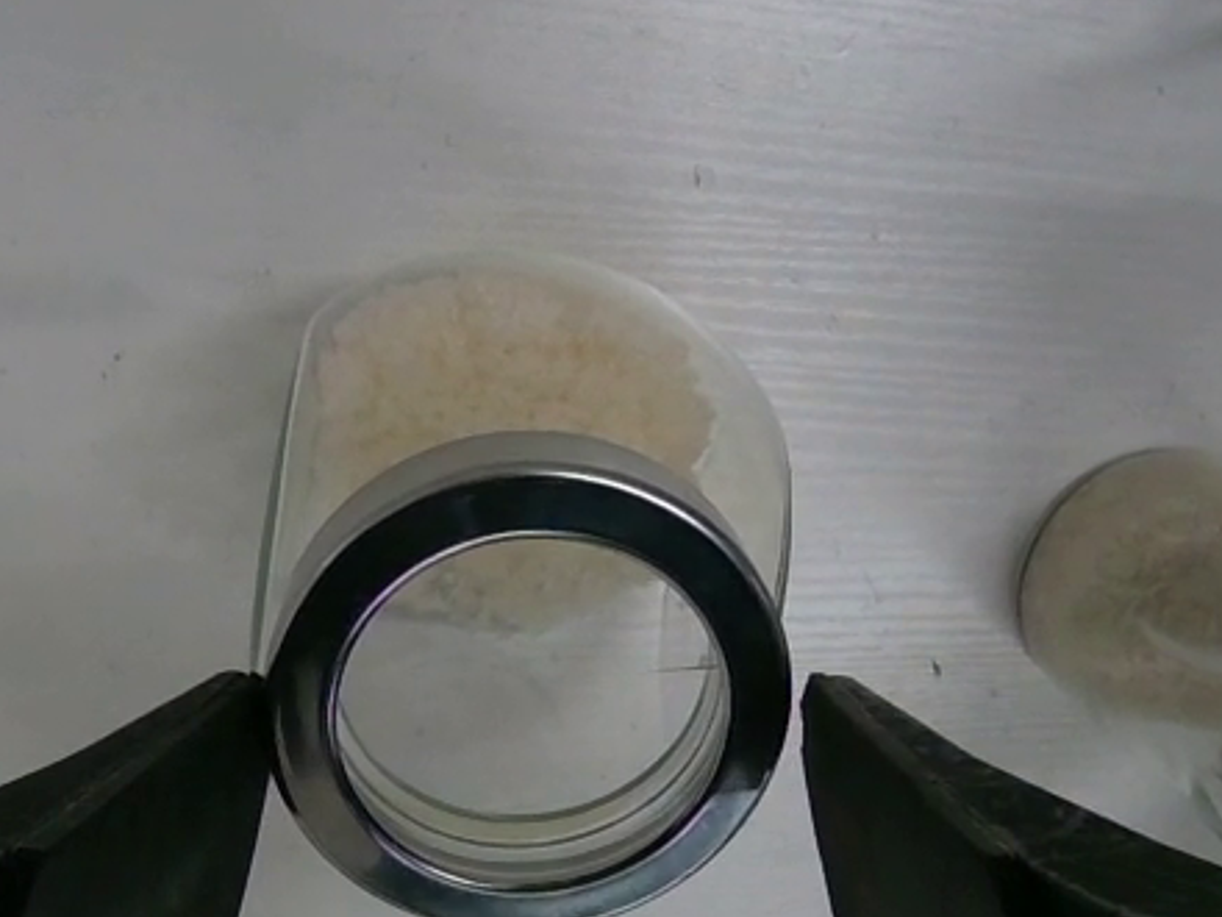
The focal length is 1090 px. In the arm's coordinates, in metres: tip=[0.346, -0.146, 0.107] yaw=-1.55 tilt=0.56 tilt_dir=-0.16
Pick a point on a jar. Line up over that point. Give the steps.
Jar: pixel (529, 532)
Where the gripper would land: (500, 505)
Gap right in the image ~ 0.000 m
Gap up in the image ~ 0.026 m (measured parallel to the ground, though from here the point appears below the landing spot)
Image right, in the arm's axes = (cos(yaw), sin(yaw)) = (cos(-1.55), sin(-1.55)) = (0.021, -1.000)
Image up, in the arm's axes = (-sin(yaw), cos(yaw)) = (1.000, 0.021)
Move = gap right * image right + gap up * image up = 0.000 * (0.021, -1.000) + 0.026 * (1.000, 0.021) = (0.026, 0.001) m
Target = tip + move = (0.346, -0.146) + (0.026, 0.001) = (0.372, -0.145) m
Distance to move = sqrt(0.026**2 + 0.001**2) = 0.026 m
Lined up before moving (within 0.02 m)? 0.026 >= 0.02, so no
